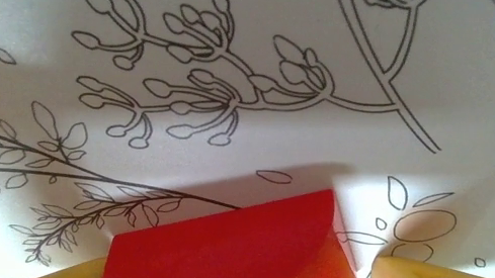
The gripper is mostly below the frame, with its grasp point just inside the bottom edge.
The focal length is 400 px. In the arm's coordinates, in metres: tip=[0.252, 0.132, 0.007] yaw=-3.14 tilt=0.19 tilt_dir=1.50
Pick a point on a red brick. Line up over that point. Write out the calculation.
Red brick: pixel (223, 260)
Where the gripper would land: (249, 273)
Offset right in the image: about -0.005 m
Offset up in the image: about 0.022 m
Image right, in the arm's axes = (cos(yaw), sin(yaw)) = (cos(-3.14), sin(-3.14)) = (-1.000, -0.002)
Image up, in the arm's axes = (-sin(yaw), cos(yaw)) = (0.002, -1.000)
Move = offset right * image right + offset up * image up = -0.005 * (-1.000, -0.002) + 0.022 * (0.002, -1.000) = (0.005, -0.022) m
Target = tip + move = (0.252, 0.132) + (0.005, -0.022) = (0.257, 0.110) m
Distance to move = sqrt(0.005^2 + (-0.022)^2) = 0.023 m
Lined up already (within 0.02 m)? 0.023 >= 0.02, so no
